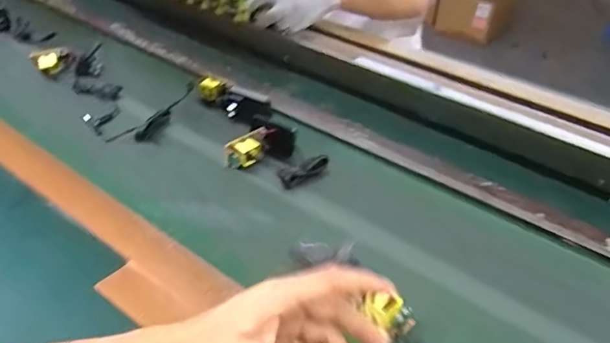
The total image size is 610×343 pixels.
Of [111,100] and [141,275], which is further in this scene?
[111,100]

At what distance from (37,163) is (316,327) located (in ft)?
1.534

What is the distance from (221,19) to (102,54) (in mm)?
242

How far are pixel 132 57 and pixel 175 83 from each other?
0.281 feet

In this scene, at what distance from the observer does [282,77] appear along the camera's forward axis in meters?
0.931

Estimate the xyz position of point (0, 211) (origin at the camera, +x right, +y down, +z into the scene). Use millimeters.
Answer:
(-330, 43, 563)

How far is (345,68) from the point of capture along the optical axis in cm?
92.0

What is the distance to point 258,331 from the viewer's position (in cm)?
32.3

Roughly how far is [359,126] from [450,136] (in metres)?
0.133

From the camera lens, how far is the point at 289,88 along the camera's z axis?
0.883 m

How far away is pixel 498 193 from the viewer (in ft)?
2.170

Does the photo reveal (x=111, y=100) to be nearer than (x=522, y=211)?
No

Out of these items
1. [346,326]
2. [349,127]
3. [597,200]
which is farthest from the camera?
[349,127]

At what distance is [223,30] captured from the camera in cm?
102.2

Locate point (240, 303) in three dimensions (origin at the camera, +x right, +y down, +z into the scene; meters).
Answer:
(-0.042, 0.086, 0.338)

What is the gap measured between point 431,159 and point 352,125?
130 millimetres

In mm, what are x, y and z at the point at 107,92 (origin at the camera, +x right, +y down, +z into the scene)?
(-304, -122, 799)

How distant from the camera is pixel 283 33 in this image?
94.2 cm

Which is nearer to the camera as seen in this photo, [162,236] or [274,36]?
[162,236]

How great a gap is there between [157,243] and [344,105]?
0.396 meters

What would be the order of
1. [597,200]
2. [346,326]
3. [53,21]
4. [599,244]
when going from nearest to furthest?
[346,326]
[599,244]
[597,200]
[53,21]

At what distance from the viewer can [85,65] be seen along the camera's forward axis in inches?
33.76

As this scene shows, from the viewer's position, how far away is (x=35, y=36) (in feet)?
3.229
